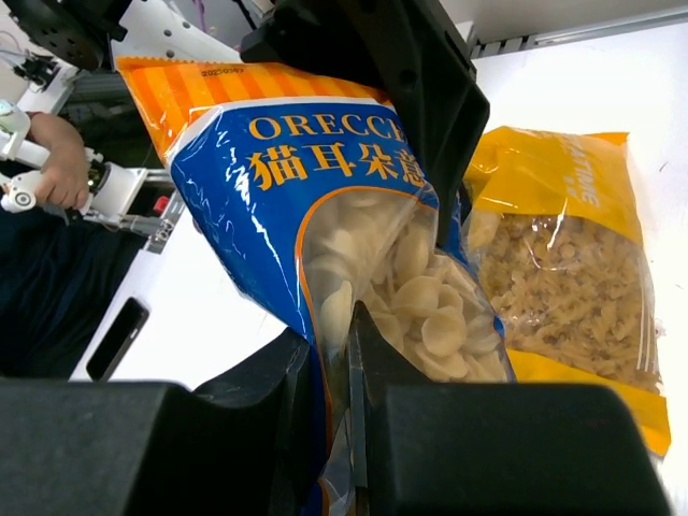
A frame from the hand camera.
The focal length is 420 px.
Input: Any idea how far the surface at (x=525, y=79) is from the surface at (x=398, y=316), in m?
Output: 0.475
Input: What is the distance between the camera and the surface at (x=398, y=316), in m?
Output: 0.152
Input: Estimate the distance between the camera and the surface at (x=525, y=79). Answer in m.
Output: 0.514
